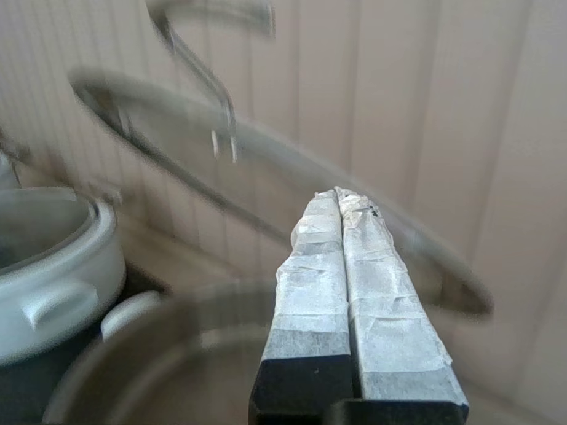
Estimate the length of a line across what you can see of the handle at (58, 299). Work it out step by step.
True size ~ 5.0 cm
Endpoints: (55, 285), (64, 320)
Size in pixels = sqrt((64 - 55)**2 + (320 - 285)**2) = 36 px
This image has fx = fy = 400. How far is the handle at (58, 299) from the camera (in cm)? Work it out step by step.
Distance from the camera = focal length * true size / size in pixels = 400 * 5.0 / 36 = 55.6 cm
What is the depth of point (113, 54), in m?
0.637
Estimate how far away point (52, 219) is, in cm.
69.7
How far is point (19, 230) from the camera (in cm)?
70.6
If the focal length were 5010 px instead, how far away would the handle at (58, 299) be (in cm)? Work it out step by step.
Distance from the camera = focal length * true size / size in pixels = 5010 * 5.0 / 36 = 695.8 cm
